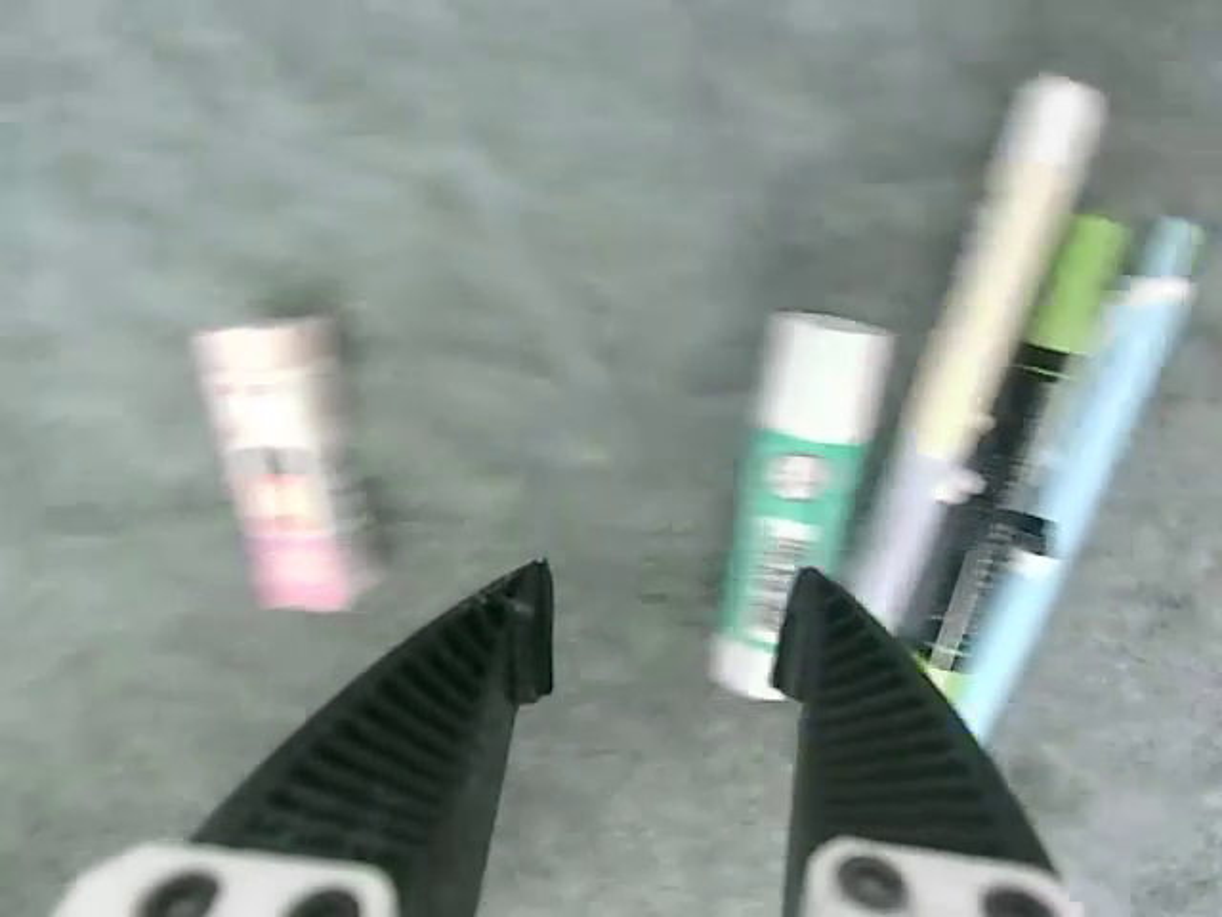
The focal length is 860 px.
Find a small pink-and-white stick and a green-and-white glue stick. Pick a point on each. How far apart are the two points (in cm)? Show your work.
Small pink-and-white stick: at (283, 469), depth ≈ 16.9 cm
Green-and-white glue stick: at (800, 495), depth ≈ 17.9 cm
Difference across the image ≈ 10.4 cm
Depth difference = 17.9 − 16.9 = 1.0 cm
Straight-line distance = √(difference across the image² + depth difference²) = √(10.4² + 1.0²) = 10.4 cm
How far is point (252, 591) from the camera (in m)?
0.20
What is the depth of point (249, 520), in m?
0.19
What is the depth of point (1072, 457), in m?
0.19
